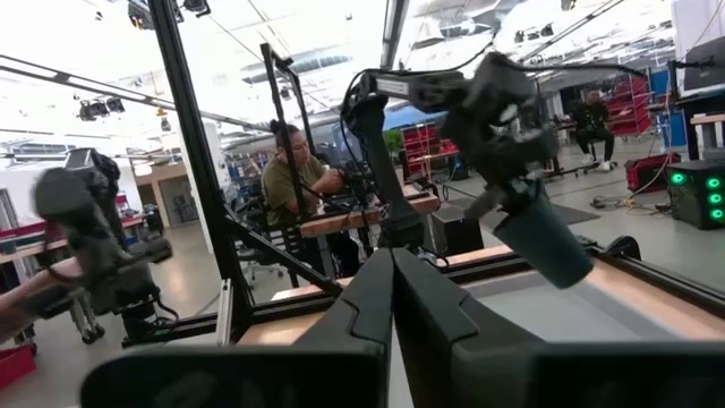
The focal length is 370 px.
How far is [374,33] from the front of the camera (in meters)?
4.95

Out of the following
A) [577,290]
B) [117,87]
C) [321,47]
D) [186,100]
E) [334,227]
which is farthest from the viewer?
[321,47]

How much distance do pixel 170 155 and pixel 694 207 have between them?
5.90 metres

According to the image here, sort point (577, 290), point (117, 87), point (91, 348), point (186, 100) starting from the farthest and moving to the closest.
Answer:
point (117, 87)
point (91, 348)
point (186, 100)
point (577, 290)

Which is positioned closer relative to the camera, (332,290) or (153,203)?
(332,290)

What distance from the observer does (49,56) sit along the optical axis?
136.75 inches

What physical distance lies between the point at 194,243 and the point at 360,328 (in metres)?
5.66

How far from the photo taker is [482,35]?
5213 mm

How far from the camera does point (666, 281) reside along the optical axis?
535 mm

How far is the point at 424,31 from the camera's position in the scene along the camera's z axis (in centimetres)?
510.7

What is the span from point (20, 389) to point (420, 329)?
4.10 meters

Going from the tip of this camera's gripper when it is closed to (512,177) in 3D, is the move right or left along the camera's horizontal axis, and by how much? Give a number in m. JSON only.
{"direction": "right", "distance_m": 0.189}

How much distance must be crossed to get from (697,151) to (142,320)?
4751 mm

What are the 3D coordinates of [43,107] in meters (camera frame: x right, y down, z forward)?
(-4.052, -1.209, 4.648)

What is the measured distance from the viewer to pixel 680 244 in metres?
2.63

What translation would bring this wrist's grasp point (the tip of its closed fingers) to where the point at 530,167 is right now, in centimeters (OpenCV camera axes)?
(21.6, -6.5, 38.3)

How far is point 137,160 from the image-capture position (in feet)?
16.80

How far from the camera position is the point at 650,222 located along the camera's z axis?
3180 millimetres

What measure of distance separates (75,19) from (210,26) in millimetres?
1273

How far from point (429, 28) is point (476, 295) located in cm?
517.9

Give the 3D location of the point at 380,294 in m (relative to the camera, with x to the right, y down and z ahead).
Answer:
(0.004, 0.019, 0.076)

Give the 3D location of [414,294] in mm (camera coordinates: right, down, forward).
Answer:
(11, 20, 80)

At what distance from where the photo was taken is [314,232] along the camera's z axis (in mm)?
2015

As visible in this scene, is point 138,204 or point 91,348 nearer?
point 91,348

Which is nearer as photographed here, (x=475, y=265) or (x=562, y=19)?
(x=475, y=265)

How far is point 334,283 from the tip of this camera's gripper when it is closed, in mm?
684

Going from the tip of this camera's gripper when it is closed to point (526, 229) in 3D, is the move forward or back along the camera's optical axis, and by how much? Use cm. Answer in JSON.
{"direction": "forward", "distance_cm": 36.1}
